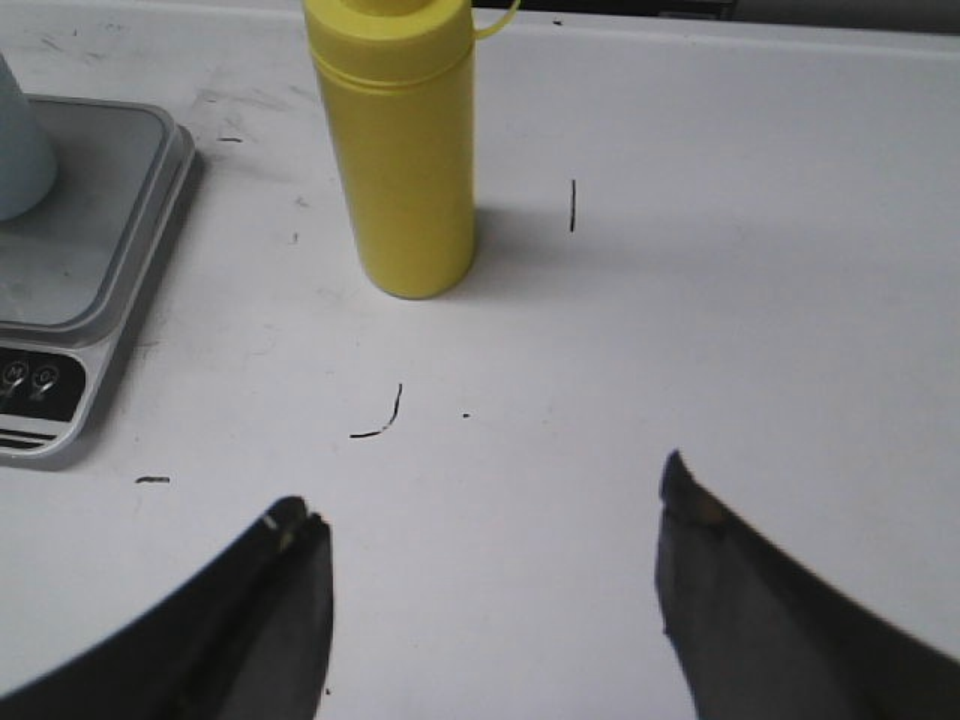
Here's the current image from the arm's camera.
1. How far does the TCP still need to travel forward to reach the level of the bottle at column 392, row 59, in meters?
0.177 meters
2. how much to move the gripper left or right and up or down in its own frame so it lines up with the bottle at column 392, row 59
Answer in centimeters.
Left 3.3 centimeters, then up 7.3 centimeters
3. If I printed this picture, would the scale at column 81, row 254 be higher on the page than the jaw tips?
Yes
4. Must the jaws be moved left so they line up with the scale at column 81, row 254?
Yes
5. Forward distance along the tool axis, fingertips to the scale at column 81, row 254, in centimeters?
25.2 centimeters
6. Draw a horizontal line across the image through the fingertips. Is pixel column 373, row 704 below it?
Yes
